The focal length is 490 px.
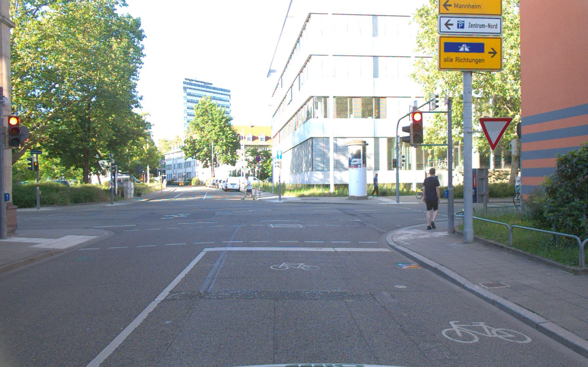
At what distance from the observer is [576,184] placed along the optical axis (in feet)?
29.5

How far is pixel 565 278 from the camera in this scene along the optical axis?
7.38 metres

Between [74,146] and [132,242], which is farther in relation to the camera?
[74,146]

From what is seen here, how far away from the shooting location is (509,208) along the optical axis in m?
15.6

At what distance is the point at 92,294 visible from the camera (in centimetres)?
707

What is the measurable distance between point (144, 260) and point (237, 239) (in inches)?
130

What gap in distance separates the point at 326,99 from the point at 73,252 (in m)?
37.9

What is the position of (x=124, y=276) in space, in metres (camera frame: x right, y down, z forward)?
(-2.93, 1.55, 8.31)

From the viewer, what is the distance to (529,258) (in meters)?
9.06

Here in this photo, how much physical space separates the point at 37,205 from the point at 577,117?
31.2 meters

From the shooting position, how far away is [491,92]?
3746cm

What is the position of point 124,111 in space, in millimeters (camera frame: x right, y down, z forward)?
(-13152, -4954, 37327)

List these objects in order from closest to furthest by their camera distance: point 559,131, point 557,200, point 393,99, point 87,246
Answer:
point 557,200, point 87,246, point 559,131, point 393,99

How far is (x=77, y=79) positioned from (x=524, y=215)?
1122 inches

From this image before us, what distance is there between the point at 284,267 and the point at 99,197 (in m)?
31.8

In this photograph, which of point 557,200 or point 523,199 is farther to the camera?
point 523,199

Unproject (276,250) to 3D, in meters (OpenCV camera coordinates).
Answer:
(-0.51, 1.49, 11.01)

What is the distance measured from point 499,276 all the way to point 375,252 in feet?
11.4

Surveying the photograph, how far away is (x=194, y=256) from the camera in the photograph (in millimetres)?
10294

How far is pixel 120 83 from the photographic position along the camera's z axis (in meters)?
32.2

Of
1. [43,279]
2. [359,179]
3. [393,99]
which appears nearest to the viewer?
[43,279]

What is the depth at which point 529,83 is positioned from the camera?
1689 centimetres

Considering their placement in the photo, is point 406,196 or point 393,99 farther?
point 393,99
